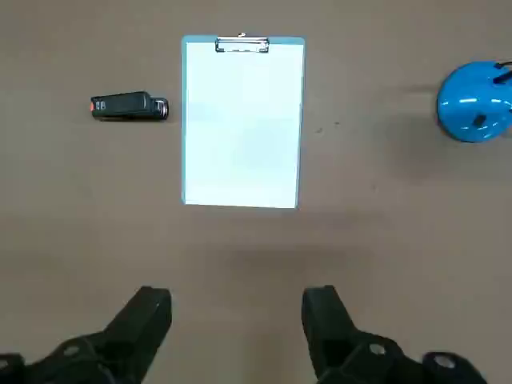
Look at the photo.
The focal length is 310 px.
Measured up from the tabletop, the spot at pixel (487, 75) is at 2.5 cm.
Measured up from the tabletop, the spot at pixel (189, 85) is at 0.0 cm.
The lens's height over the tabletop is 58.4 cm.
